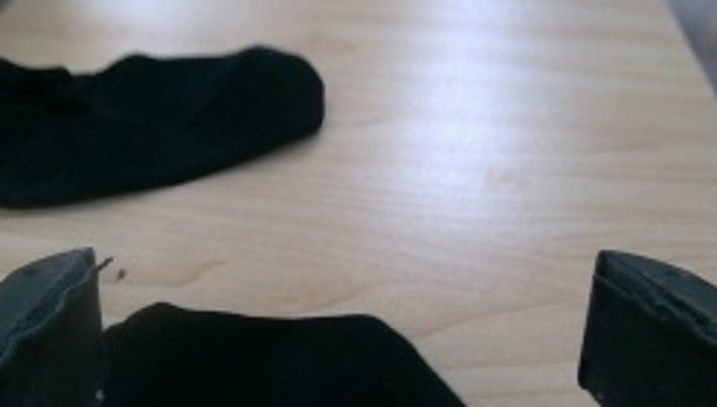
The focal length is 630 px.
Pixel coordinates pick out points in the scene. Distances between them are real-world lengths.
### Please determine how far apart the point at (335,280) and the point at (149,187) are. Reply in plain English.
Between the point at (335,280) and the point at (149,187), the distance is 3.4 inches.

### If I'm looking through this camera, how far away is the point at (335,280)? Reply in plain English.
The point at (335,280) has a depth from the camera of 8.3 inches.

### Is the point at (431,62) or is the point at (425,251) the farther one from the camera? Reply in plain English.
Checking the point at (431,62) against the point at (425,251), the farther from the camera turns out to be the point at (431,62).

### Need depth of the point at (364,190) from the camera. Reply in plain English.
The distance from the camera to the point at (364,190) is 9.8 inches.

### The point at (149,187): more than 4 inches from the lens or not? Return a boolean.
true

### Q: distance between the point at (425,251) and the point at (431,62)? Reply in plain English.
The point at (425,251) and the point at (431,62) are 5.2 inches apart.

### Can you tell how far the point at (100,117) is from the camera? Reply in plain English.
From the viewpoint of this photo, the point at (100,117) is 10.0 inches away.

